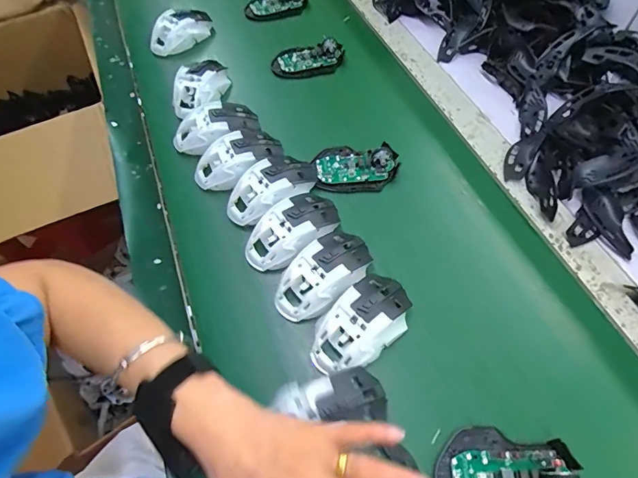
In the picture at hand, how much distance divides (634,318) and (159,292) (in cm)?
50.7

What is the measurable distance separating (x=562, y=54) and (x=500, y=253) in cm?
34.3

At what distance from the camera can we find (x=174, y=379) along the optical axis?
31.2 centimetres

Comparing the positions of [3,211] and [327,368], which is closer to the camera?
[327,368]

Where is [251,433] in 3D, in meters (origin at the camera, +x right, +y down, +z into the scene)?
(-0.049, 0.142, 0.289)

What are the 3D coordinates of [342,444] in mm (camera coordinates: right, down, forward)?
(18, 149, 287)

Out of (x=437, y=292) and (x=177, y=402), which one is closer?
(x=177, y=402)

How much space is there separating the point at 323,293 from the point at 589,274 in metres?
0.296

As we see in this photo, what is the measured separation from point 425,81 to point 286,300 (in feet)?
1.356

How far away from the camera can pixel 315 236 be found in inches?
17.19

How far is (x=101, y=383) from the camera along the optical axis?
0.768 meters

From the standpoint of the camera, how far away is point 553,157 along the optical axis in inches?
19.80

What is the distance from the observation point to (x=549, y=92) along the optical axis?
577mm

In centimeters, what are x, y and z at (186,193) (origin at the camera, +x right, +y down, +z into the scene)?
(-17.2, -5.9, 52.0)

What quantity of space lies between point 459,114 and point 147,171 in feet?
1.461

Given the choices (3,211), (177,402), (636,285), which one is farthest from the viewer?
(3,211)

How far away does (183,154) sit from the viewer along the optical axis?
1.780ft

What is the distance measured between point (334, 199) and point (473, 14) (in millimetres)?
450

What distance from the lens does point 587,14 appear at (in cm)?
58.7

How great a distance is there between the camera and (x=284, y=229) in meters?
0.443

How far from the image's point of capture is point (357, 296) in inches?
15.54

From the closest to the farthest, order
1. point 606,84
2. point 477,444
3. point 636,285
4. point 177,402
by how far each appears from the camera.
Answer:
1. point 177,402
2. point 477,444
3. point 636,285
4. point 606,84

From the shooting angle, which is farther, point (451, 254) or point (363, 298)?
point (451, 254)
